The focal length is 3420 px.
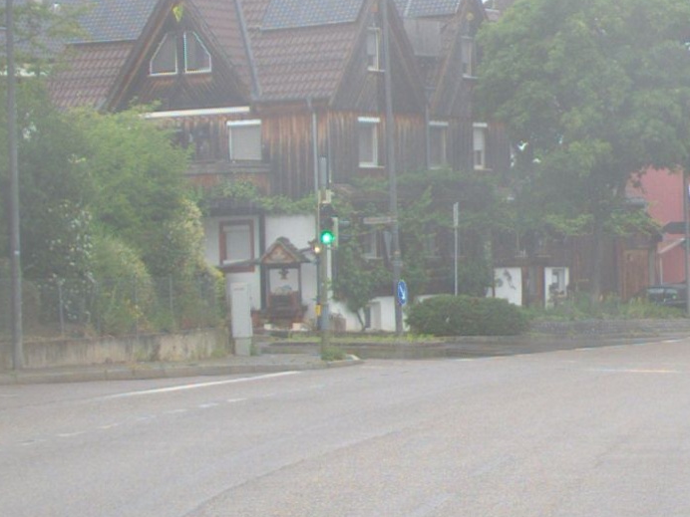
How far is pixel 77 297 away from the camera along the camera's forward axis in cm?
5864

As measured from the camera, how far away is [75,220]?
5849 centimetres

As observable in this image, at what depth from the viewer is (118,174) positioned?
5875 centimetres

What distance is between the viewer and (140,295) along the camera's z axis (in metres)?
59.8

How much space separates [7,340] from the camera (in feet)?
175

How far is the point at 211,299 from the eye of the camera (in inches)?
2575
